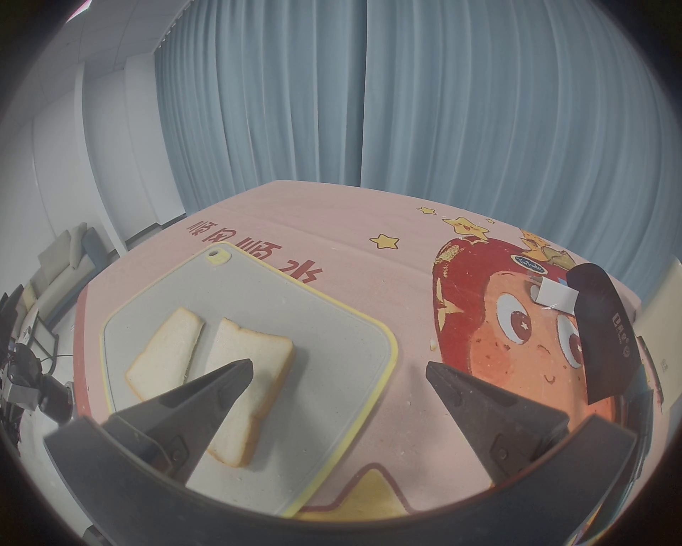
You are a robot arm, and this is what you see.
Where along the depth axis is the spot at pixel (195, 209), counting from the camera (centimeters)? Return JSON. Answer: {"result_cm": 216.1}
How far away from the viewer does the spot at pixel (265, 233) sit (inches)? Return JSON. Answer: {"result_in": 9.9}
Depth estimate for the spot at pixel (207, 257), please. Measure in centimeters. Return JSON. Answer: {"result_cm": 20.2}
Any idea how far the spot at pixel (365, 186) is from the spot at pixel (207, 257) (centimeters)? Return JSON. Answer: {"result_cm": 84.4}
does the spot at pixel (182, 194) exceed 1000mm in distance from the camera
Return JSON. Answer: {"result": true}
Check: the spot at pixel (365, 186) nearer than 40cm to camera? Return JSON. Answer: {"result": false}
